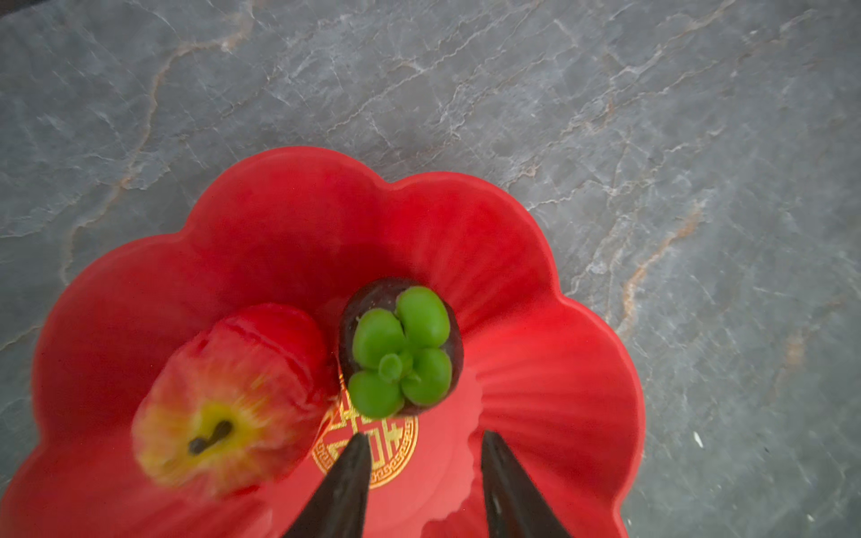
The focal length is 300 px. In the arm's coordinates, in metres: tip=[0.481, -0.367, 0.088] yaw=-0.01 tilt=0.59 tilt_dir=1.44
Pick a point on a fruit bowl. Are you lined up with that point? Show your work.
Fruit bowl: at (297, 228)
Where the gripper would land: (420, 418)
Offset right in the image ≈ -0.058 m
Offset up in the image ≈ 0.077 m
Image right, in the arm's axes = (cos(yaw), sin(yaw)) = (cos(-0.01), sin(-0.01)) = (1.000, -0.010)
Image up, in the arm's axes = (-sin(yaw), cos(yaw)) = (0.010, 1.000)
Move = offset right × image right + offset up × image up = -0.058 × (1.000, -0.010) + 0.077 × (0.010, 1.000) = (-0.057, 0.078) m
New position = tip + move = (0.481, -0.367) + (-0.057, 0.078) = (0.424, -0.289) m
Length of the move = √((-0.057)² + 0.078²) = 0.097 m
Lined up (within 0.02 m)? 0.097 ≥ 0.02, so no
